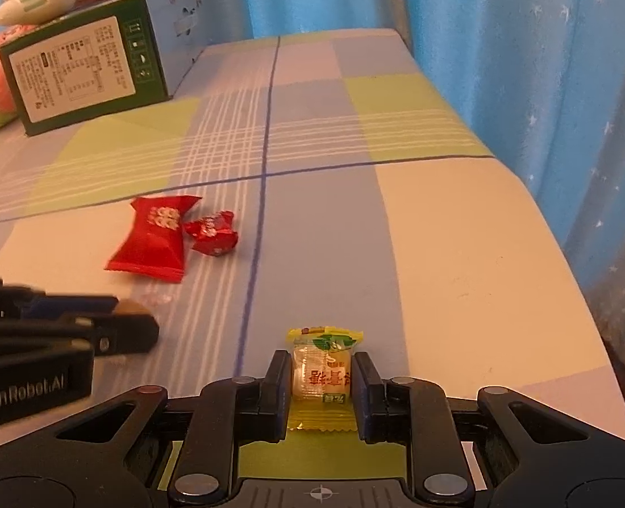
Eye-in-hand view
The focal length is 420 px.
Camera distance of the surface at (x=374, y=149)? 303mm.
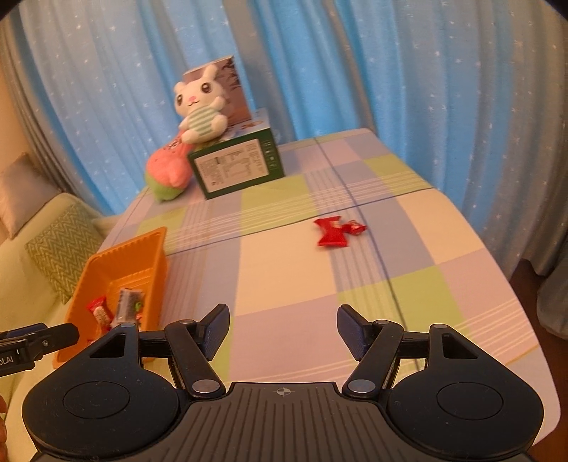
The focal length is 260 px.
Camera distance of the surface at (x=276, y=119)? 767mm.
